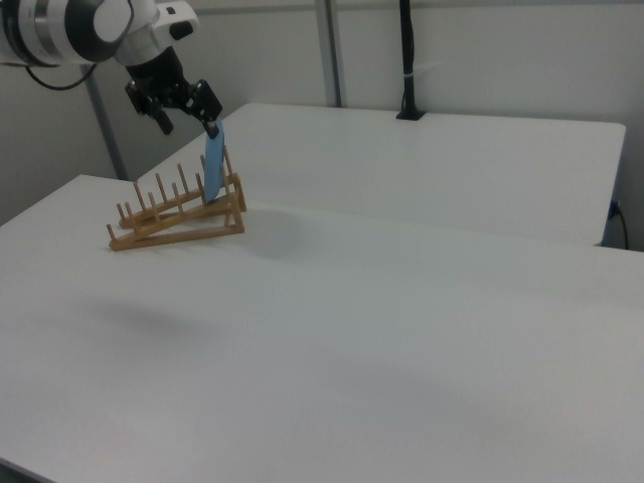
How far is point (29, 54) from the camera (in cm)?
76.4
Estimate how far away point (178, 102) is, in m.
0.938
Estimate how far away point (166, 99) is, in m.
0.936
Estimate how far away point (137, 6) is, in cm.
81.3
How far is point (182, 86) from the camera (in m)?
0.922
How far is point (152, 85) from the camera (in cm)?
89.6
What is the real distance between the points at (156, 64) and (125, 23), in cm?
10.8
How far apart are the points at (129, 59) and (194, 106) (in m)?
0.127
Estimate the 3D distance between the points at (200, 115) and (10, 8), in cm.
29.5
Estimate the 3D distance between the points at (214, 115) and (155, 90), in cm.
9.5
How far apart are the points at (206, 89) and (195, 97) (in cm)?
2.1
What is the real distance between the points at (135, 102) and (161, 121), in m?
0.051
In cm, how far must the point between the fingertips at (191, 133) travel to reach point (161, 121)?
5.2
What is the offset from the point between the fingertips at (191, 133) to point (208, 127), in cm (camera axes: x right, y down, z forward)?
3.6, -0.2, -4.2
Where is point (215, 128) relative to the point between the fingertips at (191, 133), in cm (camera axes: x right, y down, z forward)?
4.7, -0.2, -3.6
